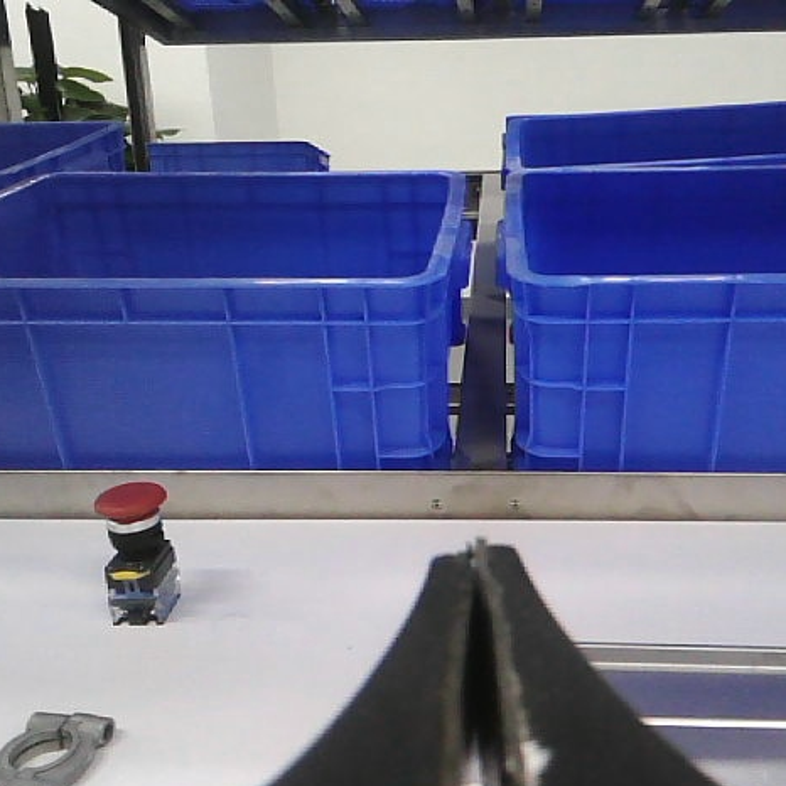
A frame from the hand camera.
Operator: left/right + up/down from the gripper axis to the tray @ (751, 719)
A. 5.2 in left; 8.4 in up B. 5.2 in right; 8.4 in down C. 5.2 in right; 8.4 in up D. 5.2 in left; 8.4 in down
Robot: B
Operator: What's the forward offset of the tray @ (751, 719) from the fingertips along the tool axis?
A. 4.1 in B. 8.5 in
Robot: B
